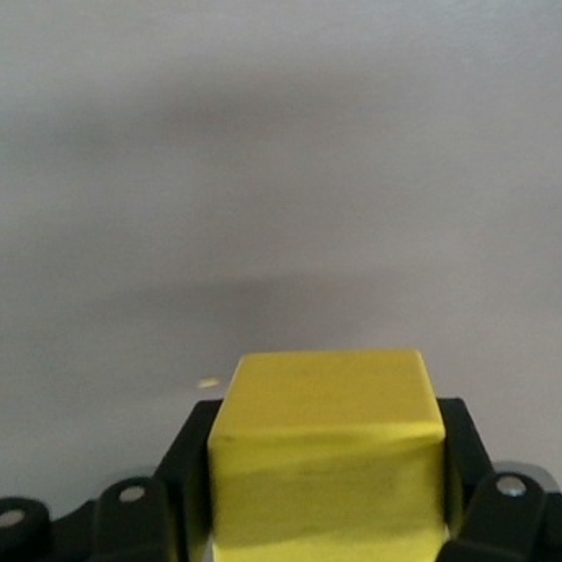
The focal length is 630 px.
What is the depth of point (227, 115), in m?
0.268
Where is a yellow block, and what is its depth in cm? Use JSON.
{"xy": [325, 468], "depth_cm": 12.7}
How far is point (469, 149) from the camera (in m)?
0.276
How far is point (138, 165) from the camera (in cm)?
27.3
